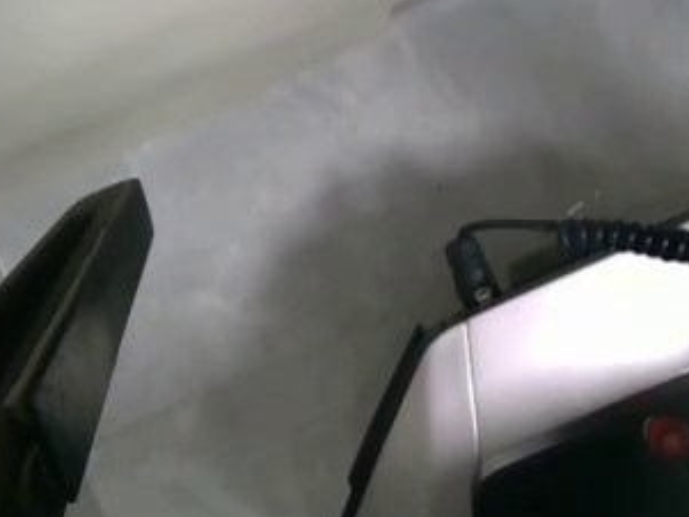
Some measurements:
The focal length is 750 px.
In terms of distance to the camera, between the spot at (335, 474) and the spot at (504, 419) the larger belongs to the spot at (335, 474).
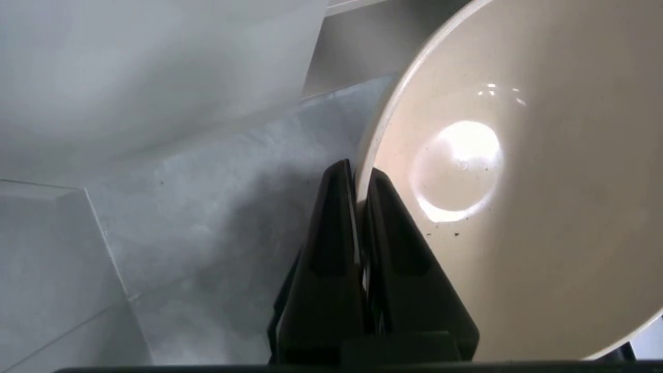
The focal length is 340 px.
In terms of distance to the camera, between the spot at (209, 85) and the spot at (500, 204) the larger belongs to the spot at (209, 85).
